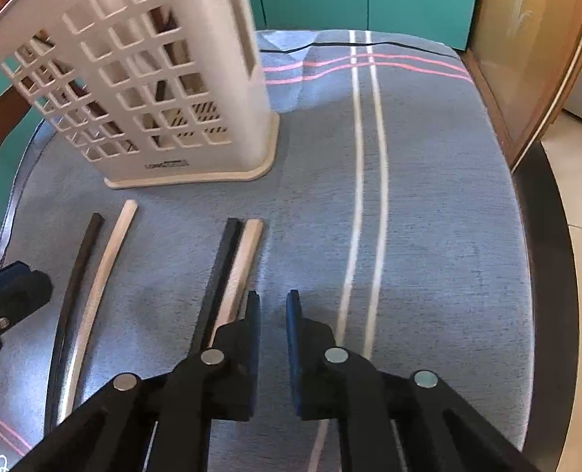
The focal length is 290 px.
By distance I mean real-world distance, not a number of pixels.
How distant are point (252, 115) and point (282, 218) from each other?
57mm

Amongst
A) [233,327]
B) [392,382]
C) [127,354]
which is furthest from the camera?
[127,354]

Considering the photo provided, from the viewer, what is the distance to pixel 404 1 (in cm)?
76.5

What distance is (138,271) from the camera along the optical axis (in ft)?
0.501

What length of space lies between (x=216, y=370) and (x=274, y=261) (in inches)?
3.03

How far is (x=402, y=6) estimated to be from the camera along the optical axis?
2.589ft

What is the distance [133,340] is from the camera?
0.134 metres

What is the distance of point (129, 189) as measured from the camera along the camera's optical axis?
0.602 feet

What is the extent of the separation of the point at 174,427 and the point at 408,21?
1.285 m

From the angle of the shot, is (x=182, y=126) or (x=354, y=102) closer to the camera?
(x=182, y=126)

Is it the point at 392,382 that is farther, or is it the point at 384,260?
the point at 384,260

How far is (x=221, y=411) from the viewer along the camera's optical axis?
64mm

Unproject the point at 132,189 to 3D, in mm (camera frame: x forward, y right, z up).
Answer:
(183, -112, 32)

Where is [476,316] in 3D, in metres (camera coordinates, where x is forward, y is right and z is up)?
(0.110, 0.085, -0.037)

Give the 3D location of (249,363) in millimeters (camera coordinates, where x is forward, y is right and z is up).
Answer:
(78, -12, -37)

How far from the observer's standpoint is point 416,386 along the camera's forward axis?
63mm

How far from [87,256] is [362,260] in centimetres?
17.3

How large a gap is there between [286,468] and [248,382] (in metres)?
0.068

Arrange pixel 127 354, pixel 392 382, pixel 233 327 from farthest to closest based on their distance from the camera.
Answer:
pixel 127 354, pixel 233 327, pixel 392 382

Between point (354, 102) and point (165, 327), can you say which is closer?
point (165, 327)

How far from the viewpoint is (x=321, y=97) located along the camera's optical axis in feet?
0.604

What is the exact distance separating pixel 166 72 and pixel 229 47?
0.029m

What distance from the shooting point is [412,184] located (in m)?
0.145
